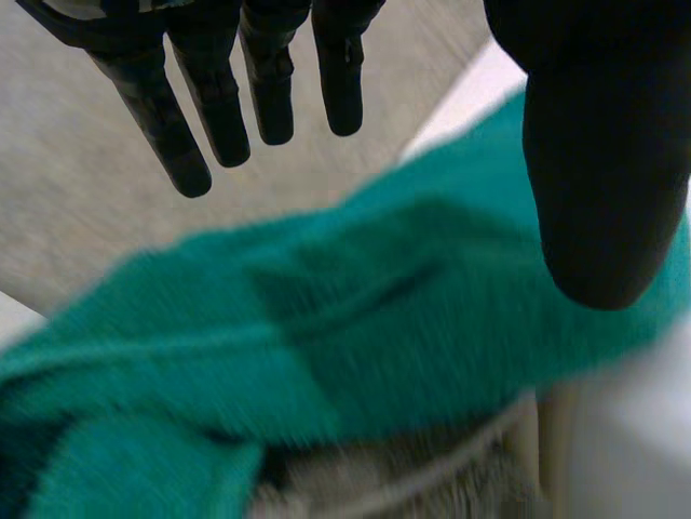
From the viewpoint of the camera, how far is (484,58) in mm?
537

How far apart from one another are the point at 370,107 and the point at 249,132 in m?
0.157

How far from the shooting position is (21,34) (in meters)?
0.412

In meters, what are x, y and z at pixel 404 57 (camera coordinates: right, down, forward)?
(0.074, -0.264, 0.542)

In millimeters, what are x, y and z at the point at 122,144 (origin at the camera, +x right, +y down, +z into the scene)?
(-241, -128, 454)

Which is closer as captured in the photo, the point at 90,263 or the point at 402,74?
the point at 90,263

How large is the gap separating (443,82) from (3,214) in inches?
21.00

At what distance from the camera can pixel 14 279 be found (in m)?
0.440

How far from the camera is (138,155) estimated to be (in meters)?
0.460

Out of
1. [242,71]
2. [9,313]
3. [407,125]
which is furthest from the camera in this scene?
[407,125]

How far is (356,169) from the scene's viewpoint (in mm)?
543

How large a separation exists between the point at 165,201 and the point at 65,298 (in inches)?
5.91

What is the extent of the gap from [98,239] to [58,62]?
7.16 inches

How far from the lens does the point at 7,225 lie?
1.415ft

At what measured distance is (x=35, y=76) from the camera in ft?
1.379

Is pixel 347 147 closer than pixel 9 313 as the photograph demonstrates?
No

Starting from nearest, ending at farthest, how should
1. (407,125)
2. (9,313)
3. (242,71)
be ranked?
1. (9,313)
2. (242,71)
3. (407,125)

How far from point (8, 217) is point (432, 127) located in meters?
0.482

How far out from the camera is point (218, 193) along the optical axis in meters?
0.493

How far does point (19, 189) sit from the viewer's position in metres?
0.430

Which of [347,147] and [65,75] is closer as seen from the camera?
[65,75]

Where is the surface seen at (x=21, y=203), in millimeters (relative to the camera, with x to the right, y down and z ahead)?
(-335, -61, 432)

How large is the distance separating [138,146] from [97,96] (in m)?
0.061
